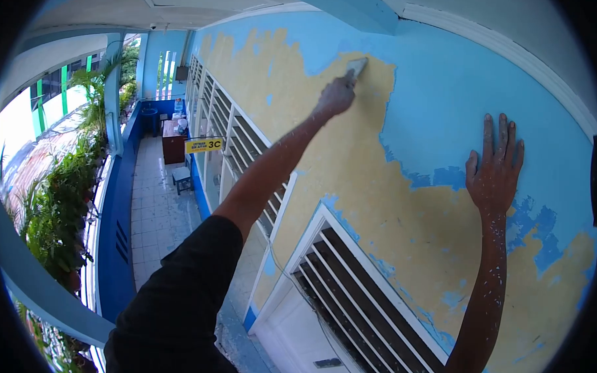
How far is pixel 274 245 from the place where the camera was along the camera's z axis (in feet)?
3.32

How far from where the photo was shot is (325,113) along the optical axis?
381 mm

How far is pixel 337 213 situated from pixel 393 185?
21.7cm

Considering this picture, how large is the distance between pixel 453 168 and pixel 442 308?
0.34m

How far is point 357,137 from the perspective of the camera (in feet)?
1.68

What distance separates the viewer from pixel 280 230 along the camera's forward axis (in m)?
0.94

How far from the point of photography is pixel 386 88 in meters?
0.42

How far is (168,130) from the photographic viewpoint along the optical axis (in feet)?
15.18

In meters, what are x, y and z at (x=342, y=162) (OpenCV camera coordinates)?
(0.127, -0.069, 0.573)

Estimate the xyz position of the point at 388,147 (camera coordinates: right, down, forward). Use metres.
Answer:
(0.216, -0.093, 0.445)

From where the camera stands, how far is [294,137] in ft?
1.18

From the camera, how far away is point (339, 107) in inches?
15.87

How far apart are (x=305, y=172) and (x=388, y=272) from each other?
440 millimetres

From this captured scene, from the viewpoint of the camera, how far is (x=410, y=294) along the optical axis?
1.349 ft

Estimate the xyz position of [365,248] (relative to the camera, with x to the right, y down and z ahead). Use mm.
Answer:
(190, 178, 536)

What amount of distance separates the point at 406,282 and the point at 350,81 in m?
0.53
